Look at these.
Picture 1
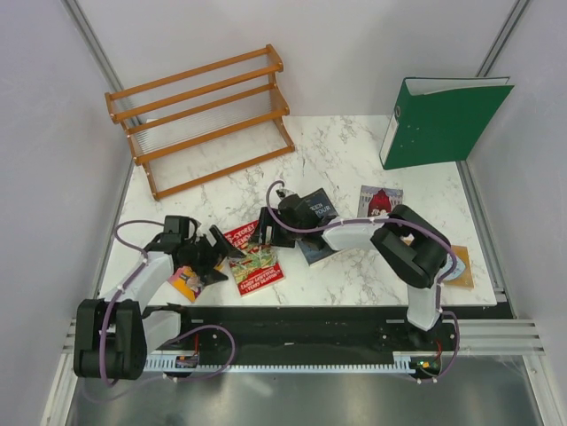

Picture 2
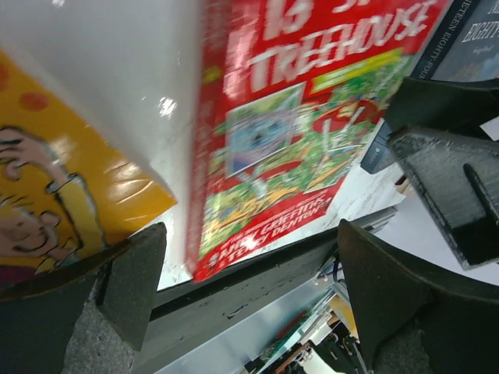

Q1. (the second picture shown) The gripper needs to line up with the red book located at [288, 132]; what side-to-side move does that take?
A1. 1.8 centimetres right.

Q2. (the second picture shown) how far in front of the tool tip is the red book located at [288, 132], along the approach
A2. 3.3 centimetres.

